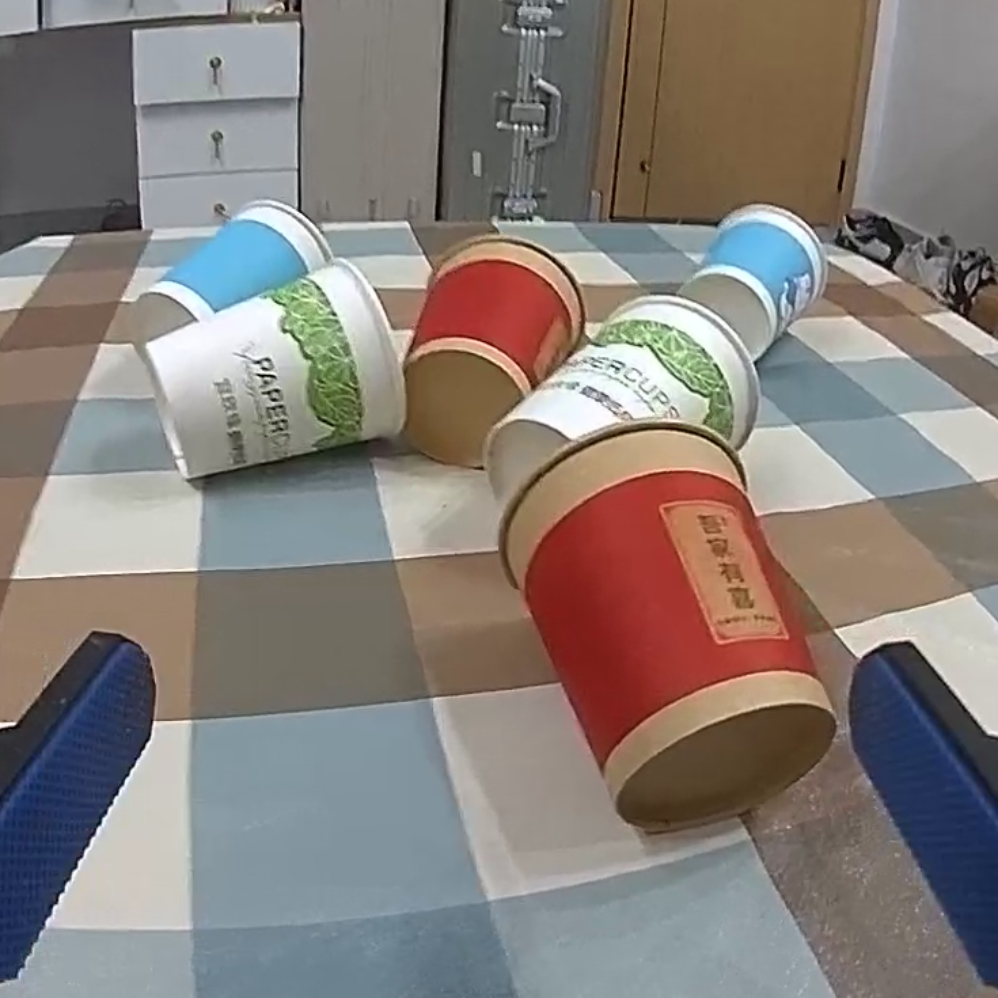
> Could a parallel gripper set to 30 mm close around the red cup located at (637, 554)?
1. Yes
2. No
2. No
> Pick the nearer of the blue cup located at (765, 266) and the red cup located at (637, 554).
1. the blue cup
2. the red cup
2. the red cup
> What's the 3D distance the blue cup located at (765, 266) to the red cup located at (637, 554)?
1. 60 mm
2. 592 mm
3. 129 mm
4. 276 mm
4. 276 mm
